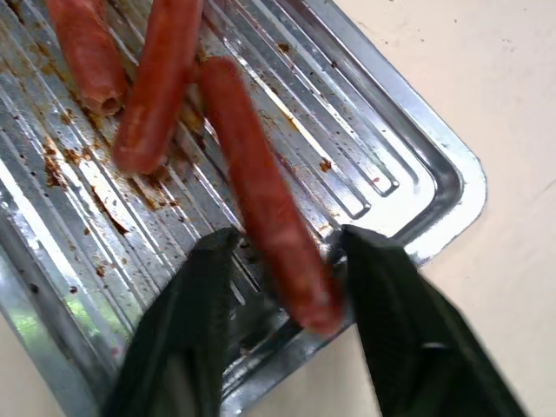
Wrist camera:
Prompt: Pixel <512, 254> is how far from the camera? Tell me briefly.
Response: Estimated at 0.114 meters.

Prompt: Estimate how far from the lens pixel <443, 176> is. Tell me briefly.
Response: Close to 0.116 meters.

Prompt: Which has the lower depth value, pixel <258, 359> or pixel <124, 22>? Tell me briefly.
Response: Should be pixel <258, 359>.

